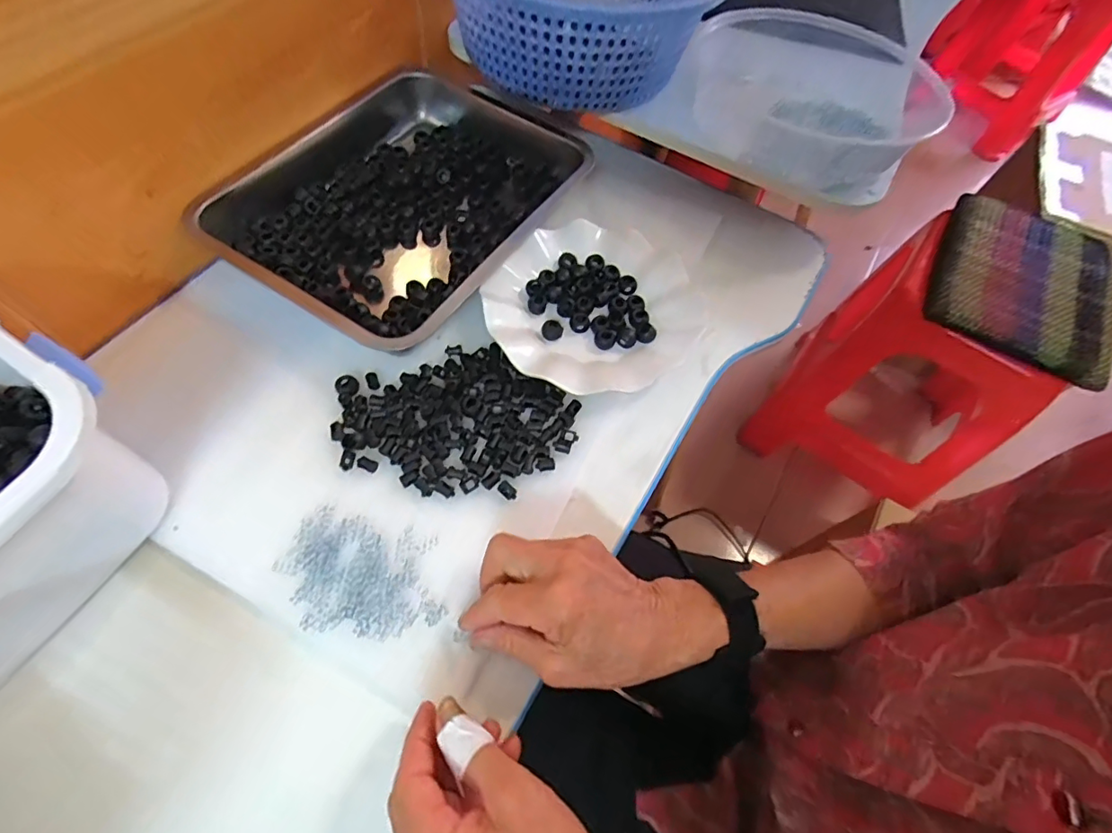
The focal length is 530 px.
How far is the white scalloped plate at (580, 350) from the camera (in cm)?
47.0
